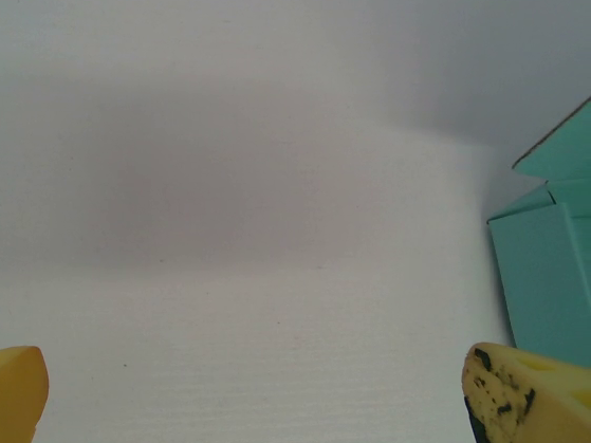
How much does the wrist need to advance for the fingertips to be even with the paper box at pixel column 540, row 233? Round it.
Still 11 centimeters.

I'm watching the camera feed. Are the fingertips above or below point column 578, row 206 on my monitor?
The fingertips appear below point column 578, row 206 in the image.

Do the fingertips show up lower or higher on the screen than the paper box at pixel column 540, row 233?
In the frame, the fingertips appear lower than the paper box at pixel column 540, row 233.

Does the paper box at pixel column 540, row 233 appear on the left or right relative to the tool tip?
The paper box at pixel column 540, row 233? right.

